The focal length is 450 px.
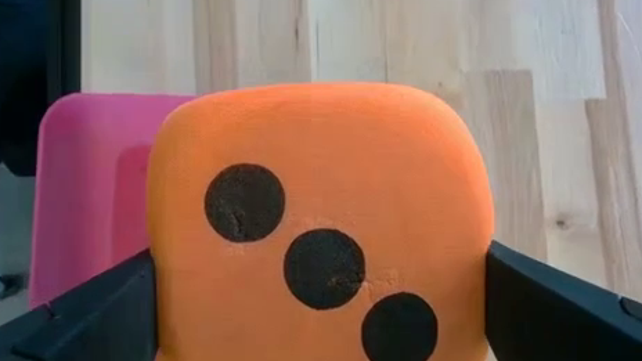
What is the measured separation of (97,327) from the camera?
0.07 m

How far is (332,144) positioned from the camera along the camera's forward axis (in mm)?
92

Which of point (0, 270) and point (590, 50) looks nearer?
point (590, 50)

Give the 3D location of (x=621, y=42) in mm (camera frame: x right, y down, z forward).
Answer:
(182, -84, 287)

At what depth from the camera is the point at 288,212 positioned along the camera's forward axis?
91mm

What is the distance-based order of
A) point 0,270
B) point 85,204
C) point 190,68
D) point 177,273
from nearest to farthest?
point 177,273, point 85,204, point 190,68, point 0,270

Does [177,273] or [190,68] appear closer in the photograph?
[177,273]

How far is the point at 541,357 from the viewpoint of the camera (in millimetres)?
83

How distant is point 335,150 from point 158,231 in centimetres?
4.0

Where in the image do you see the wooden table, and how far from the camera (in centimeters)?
(621, 29), 28.8 centimeters

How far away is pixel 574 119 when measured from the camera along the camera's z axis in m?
0.28

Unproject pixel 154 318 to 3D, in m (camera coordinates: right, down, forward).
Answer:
(-0.035, 0.029, 0.091)

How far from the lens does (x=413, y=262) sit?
94 millimetres

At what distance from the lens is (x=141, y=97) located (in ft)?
0.69

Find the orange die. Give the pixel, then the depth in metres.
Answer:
[321,274], 0.092 metres

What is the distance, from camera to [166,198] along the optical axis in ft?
0.29

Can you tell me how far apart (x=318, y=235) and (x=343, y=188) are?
0.43 inches

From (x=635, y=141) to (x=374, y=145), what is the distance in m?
0.26

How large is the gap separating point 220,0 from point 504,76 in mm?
180

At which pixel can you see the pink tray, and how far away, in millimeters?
(96, 195), 237 millimeters
